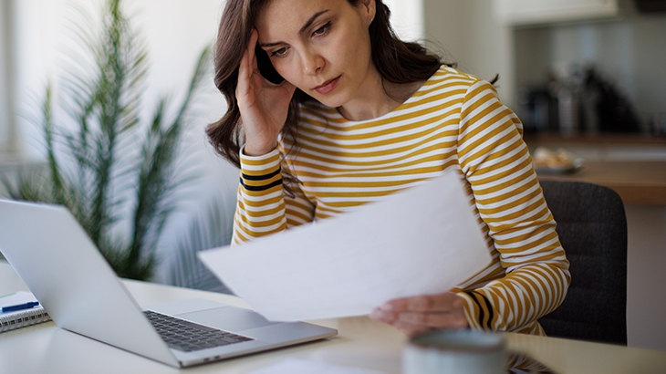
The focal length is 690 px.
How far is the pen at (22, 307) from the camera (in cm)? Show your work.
Edges: (0, 310), (39, 303)
Actual size parallel to the image plane ≈ 5.9 cm
Apparent size = √((39 - 0)² + (310 - 303)²) = 40 px
Depth = focal length × actual size / apparent size = 690 × 5.9 / 40 = 101.8 cm
